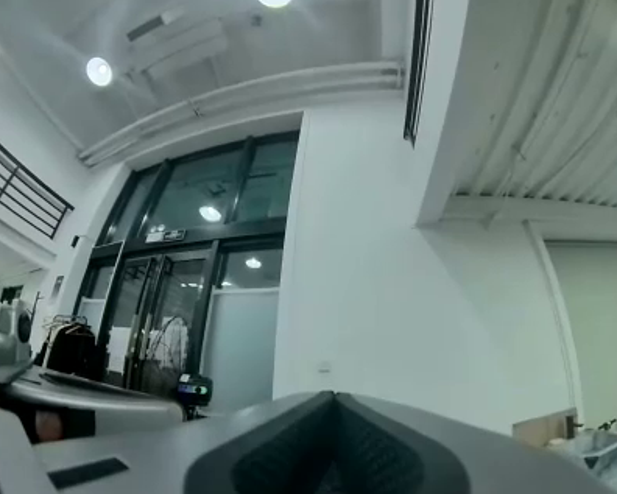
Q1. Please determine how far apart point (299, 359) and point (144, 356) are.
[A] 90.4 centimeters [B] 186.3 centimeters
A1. [B]

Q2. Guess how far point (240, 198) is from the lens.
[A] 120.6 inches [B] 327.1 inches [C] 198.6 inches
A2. [A]

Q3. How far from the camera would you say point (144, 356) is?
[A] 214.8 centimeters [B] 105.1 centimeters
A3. [A]

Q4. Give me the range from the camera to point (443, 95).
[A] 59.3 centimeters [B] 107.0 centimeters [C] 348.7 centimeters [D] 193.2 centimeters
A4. [B]

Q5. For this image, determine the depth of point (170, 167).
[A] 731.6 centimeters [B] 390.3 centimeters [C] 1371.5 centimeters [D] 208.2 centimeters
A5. [B]

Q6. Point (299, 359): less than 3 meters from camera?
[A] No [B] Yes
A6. [B]

